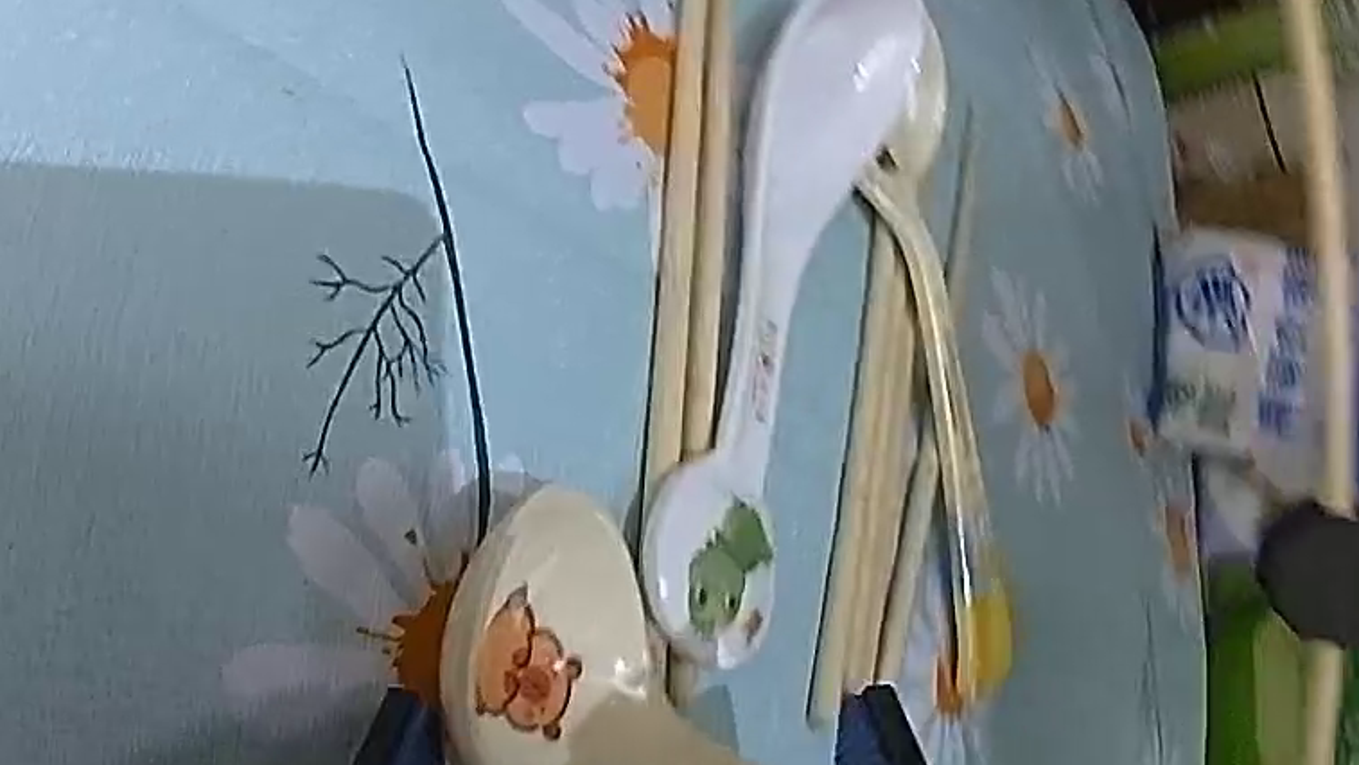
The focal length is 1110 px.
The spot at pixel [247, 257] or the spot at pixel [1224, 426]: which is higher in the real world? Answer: spot at pixel [1224, 426]
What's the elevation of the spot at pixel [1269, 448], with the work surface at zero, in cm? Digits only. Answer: 3.5
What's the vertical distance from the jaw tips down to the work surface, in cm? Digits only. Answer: 2.1
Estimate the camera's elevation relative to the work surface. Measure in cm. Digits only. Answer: 11.2
